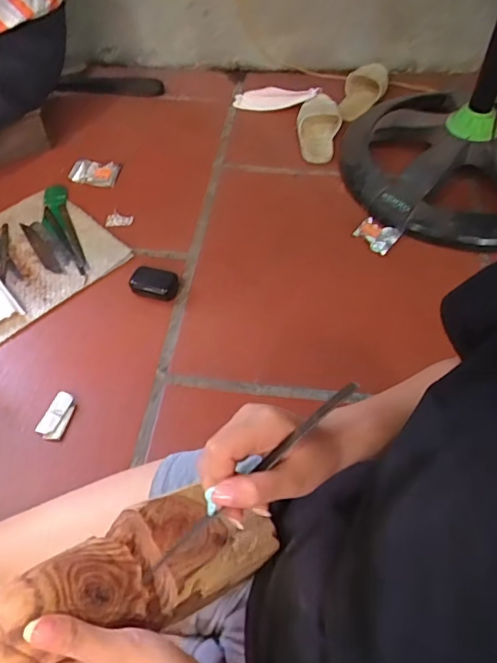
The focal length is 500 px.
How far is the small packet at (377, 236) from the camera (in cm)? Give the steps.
Edge pixels: (362, 221), (392, 246)
Actual size ~ 7.2 cm
Size in pixels = sqrt((392 - 362)**2 + (246 - 221)**2) = 39 px
Distance = focal length * actual size / size in pixels = 500 * 7.2 / 39 = 92.3 cm
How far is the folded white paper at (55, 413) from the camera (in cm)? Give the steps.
Edge pixels: (71, 395), (44, 439)
Actual size ~ 7.5 cm
Size in pixels = sqrt((71 - 44)**2 + (439 - 395)**2) = 52 px
Distance = focal length * actual size / size in pixels = 500 * 7.5 / 52 = 72.1 cm
